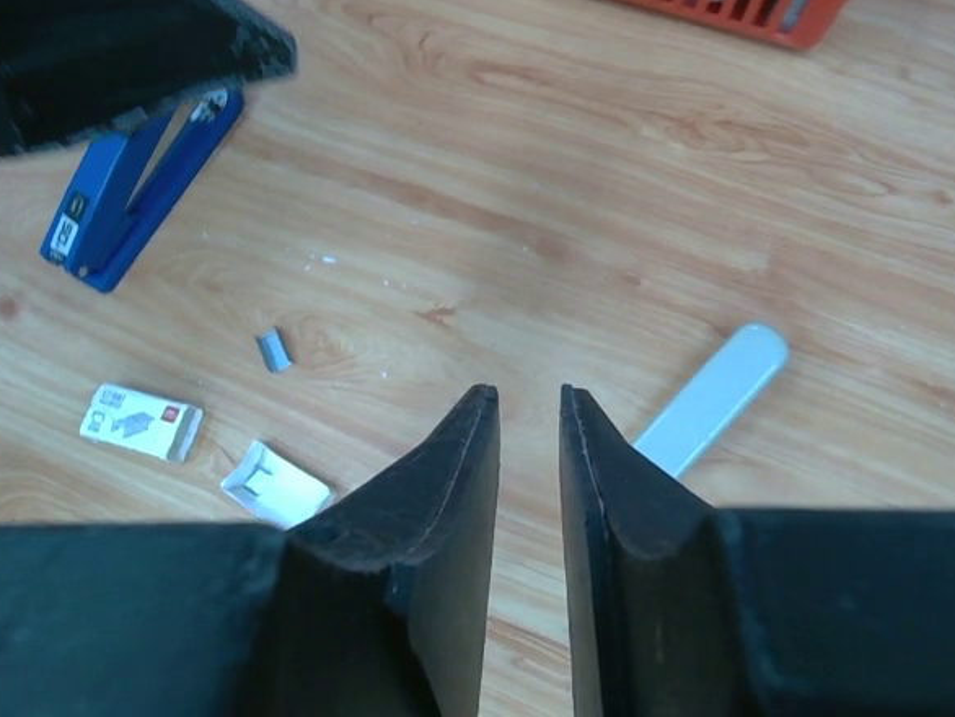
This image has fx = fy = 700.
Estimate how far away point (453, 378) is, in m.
0.384
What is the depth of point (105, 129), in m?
0.182
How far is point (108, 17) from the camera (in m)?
0.166
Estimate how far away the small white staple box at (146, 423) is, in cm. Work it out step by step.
True size ≈ 5.9 cm
Edge pixels: (88, 407), (194, 437)
Apparent size = √((194 - 88)² + (437 - 407)²) = 110 px
Depth = focal length × true size / apparent size = 700 × 5.9 / 110 = 37.5 cm
